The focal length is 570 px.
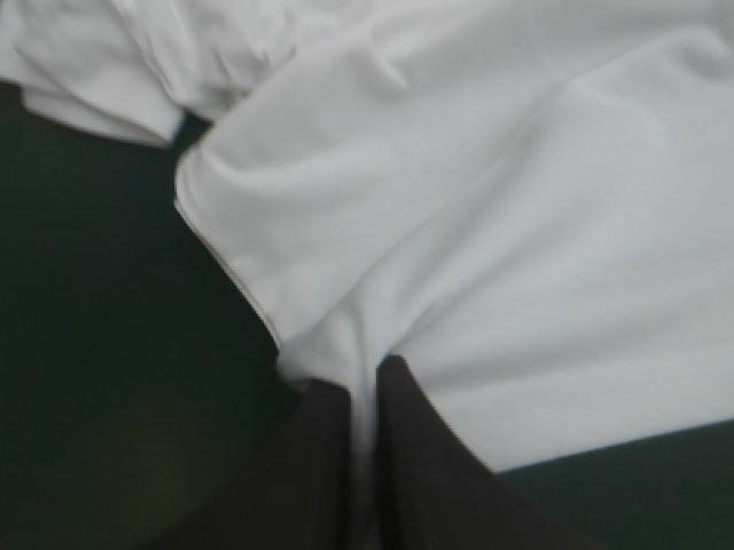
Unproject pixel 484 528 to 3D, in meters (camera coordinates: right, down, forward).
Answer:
(0.013, 0.030, 0.062)

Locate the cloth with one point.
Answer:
(505, 218)

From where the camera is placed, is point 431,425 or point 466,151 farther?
point 466,151

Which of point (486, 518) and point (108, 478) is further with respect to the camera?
point (108, 478)

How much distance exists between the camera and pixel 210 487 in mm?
226

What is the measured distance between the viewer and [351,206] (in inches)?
6.92

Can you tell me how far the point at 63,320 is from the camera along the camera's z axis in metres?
0.232

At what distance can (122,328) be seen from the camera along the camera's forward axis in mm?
231

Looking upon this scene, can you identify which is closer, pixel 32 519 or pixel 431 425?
pixel 431 425

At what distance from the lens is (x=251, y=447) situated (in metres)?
0.226

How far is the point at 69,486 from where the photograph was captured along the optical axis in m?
0.228

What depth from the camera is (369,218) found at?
17.6 centimetres

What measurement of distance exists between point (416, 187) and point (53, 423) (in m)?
0.175

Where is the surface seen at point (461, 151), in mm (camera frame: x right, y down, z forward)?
(32, -30, 181)

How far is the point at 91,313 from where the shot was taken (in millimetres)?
232

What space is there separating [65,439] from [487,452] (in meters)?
0.166

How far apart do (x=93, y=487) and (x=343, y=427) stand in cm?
18.5

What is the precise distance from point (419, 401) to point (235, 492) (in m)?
0.036
